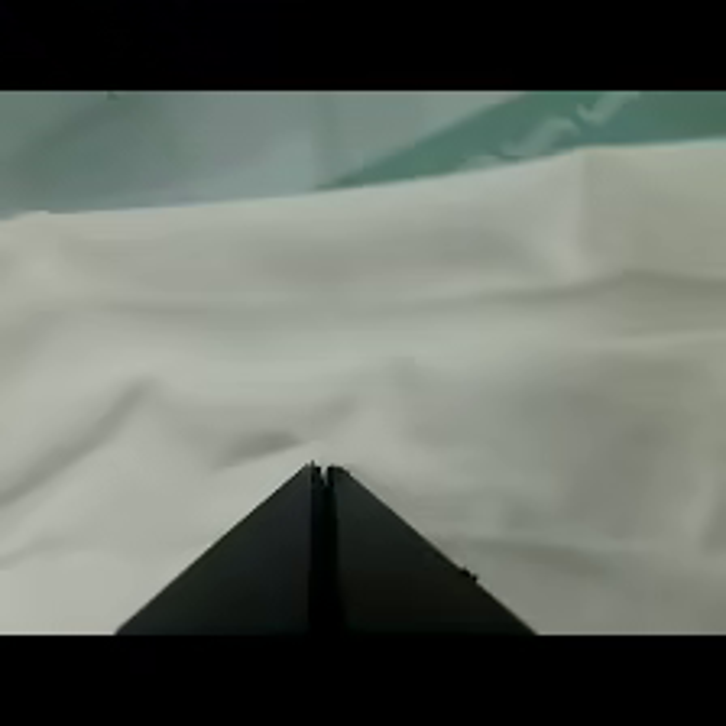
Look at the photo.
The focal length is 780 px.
Depth estimate for the surface at (335, 160), please. -> 237mm
Depth estimate for the surface at (166, 222), please. -> 217mm
Depth estimate for the surface at (283, 134), please. -> 225mm
Depth estimate for the surface at (306, 150), please. -> 231mm
Depth estimate for the surface at (238, 134), please. -> 218mm
Depth estimate for the surface at (380, 137), please. -> 244mm
